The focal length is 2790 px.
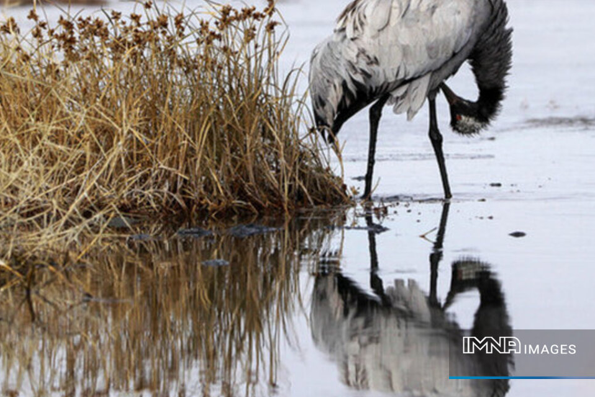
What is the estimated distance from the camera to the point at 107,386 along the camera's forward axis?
34.4 ft

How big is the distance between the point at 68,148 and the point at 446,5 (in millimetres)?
3255

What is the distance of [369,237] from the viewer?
636 inches

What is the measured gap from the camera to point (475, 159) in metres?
22.3

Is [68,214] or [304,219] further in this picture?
[304,219]

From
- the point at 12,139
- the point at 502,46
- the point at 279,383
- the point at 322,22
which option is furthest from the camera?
the point at 322,22

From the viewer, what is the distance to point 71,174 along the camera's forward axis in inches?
647

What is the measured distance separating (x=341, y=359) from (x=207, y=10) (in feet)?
22.1

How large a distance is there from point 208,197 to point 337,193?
1264 millimetres

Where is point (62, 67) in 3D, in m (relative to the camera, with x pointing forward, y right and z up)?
(19.47, -1.64, 0.91)

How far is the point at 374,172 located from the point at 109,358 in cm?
1008

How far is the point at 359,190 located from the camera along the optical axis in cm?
1942

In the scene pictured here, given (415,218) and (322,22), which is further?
(322,22)

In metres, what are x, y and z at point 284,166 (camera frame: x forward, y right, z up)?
(17.23, -0.08, 0.20)

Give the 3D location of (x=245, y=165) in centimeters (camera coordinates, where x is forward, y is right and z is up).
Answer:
(1726, -32, 21)

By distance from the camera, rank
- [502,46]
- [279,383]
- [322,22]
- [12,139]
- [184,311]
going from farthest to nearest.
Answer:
[322,22], [502,46], [12,139], [184,311], [279,383]

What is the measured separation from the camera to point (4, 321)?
12.4 m

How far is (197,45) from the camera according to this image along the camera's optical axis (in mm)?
17568

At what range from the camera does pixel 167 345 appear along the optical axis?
11.5 metres

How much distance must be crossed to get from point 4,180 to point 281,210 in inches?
104

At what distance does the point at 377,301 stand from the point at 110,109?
421 centimetres

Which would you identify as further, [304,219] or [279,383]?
[304,219]

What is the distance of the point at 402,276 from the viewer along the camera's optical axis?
1394 centimetres
